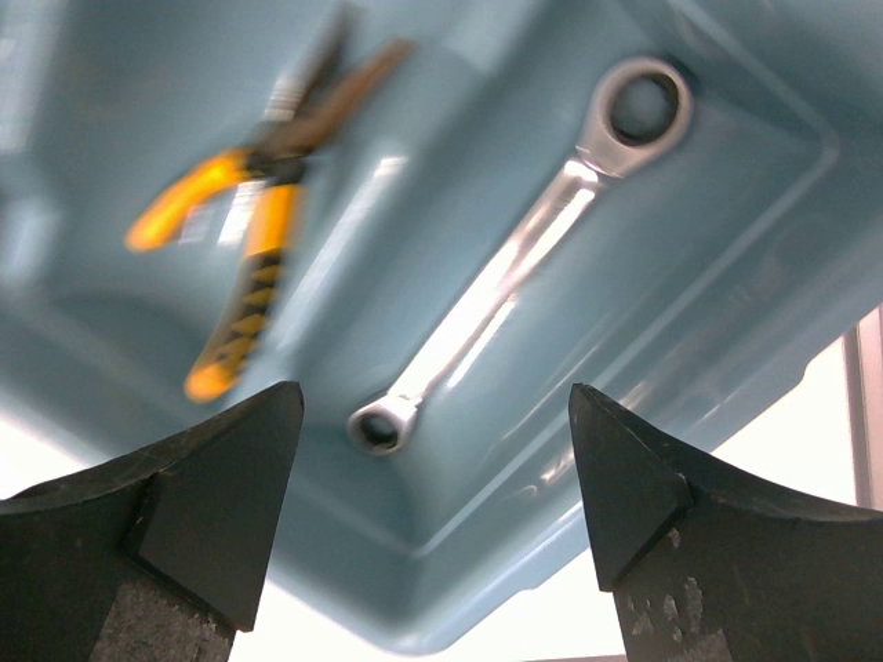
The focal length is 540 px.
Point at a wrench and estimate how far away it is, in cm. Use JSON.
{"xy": [609, 152], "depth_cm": 21.9}
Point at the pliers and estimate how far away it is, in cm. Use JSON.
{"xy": [273, 162], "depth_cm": 21.9}
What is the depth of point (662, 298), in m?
0.22
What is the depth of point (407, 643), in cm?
24.1
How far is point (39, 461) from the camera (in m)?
0.36
